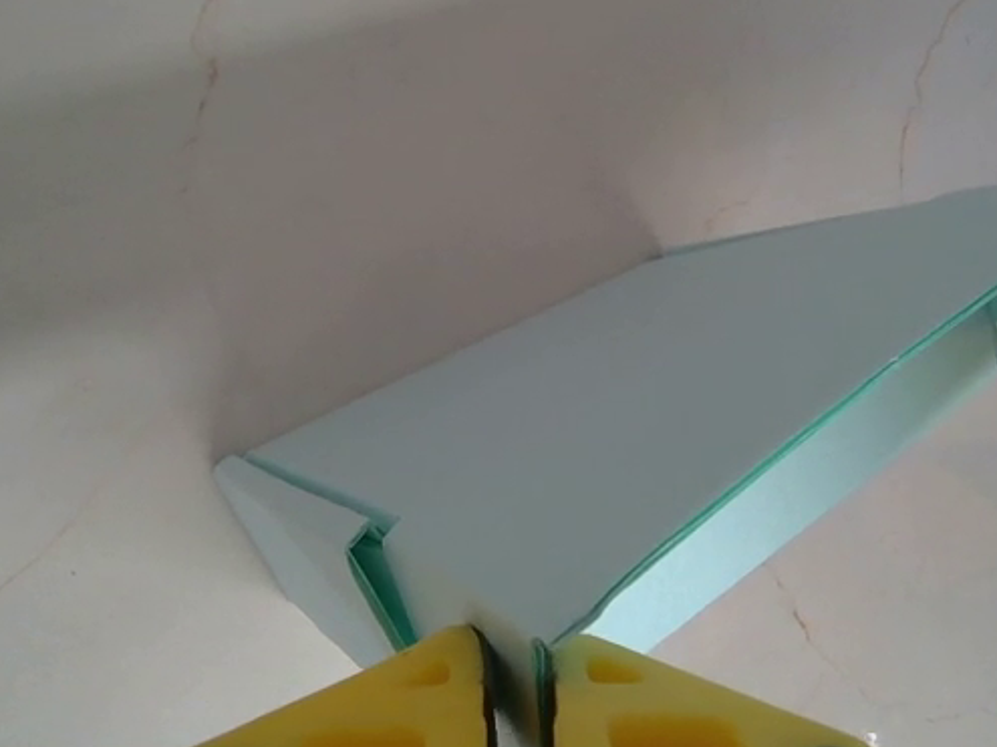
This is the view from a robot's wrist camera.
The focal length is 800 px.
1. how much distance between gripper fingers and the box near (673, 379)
About 6.3 centimetres
